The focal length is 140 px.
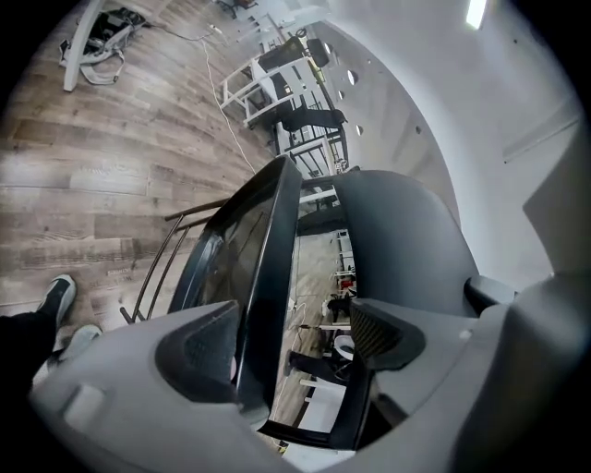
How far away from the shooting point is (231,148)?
3.466ft

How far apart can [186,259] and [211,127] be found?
1019 millimetres

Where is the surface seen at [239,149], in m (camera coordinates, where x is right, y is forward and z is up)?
(-0.513, 1.157, 0.806)

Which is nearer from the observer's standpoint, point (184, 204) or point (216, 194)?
point (184, 204)

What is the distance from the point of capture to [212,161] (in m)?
0.873

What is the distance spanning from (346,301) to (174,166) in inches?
129.85

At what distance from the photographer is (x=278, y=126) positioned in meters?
1.916

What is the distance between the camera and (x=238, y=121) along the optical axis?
1.171 meters

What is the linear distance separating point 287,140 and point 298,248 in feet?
5.795

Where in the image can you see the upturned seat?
(249, 248)

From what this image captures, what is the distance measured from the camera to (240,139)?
46.70 inches

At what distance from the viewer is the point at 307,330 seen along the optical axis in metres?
1.861

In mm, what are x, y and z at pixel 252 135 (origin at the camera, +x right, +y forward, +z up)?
(-475, 1385, 1145)

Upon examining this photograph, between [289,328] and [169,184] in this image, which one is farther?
[289,328]

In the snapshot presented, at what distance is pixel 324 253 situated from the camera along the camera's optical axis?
3671 mm

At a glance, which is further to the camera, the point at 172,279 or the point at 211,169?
the point at 211,169

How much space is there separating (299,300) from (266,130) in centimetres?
247.1

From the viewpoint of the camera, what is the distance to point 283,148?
193.4cm
